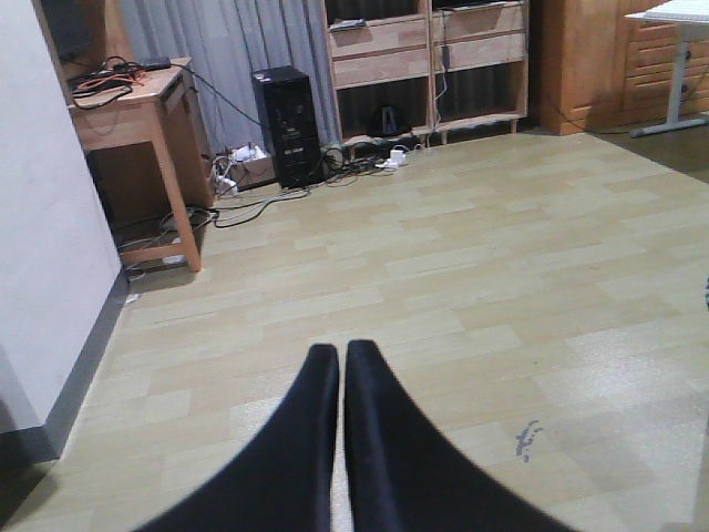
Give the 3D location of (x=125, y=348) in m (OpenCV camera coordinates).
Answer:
(-0.719, 0.345, 1.823)

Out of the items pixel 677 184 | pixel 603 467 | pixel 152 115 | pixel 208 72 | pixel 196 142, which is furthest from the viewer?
pixel 208 72

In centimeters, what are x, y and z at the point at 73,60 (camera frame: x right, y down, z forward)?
(-116.5, -79.5, 238.4)

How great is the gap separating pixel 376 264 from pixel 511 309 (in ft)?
1.899

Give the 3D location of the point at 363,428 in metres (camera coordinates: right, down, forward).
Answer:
(0.003, 0.028, 0.085)

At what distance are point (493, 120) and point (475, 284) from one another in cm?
187.4

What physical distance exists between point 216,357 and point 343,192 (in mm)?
1415

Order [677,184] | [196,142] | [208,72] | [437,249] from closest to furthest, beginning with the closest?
[437,249] → [677,184] → [196,142] → [208,72]

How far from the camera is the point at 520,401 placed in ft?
4.543

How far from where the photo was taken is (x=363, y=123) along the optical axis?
3.593 m

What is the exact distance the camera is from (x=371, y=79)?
3.197m

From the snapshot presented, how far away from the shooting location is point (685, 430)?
1238 millimetres

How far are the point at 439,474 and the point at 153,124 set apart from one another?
6.957ft

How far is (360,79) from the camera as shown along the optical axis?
319.0cm

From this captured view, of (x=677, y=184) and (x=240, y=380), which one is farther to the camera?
(x=677, y=184)

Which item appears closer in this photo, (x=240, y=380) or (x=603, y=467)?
(x=603, y=467)

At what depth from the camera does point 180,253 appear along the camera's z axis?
2.231m

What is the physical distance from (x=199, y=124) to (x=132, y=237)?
29.78 inches

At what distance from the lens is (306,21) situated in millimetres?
3341

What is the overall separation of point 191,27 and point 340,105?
3.299ft

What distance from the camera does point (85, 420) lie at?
1523 millimetres

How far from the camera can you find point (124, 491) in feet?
4.231

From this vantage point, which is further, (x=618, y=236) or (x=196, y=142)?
(x=196, y=142)
